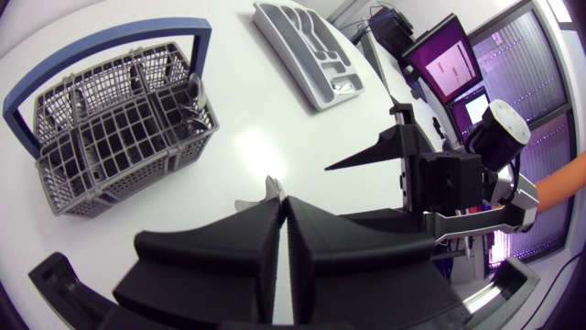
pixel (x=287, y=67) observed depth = 50.3 cm
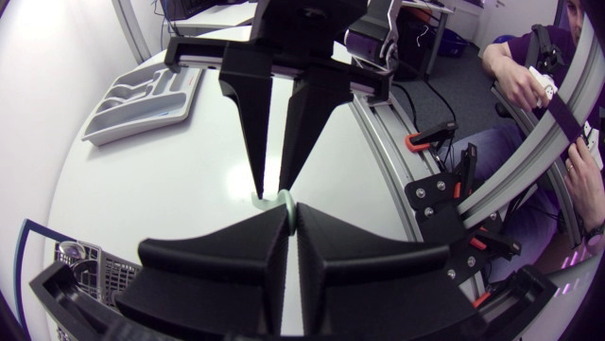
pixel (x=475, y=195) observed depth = 15.0 cm
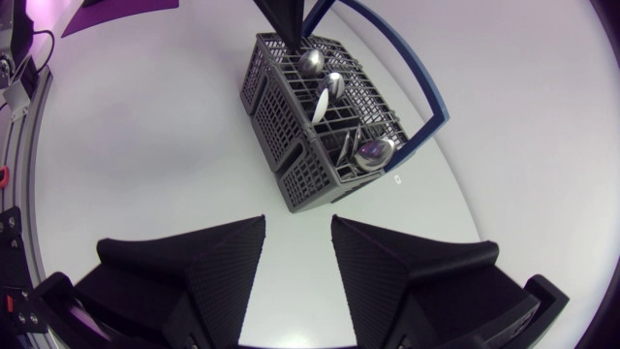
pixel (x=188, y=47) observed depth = 34.1 cm
